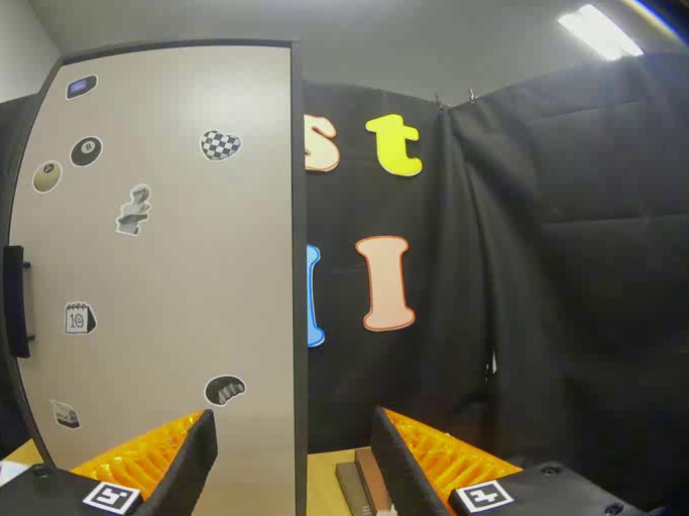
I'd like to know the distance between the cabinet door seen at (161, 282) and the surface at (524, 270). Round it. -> 78 centimeters
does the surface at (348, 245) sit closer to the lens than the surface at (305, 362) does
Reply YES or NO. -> NO
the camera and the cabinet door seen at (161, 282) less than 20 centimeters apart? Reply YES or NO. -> NO
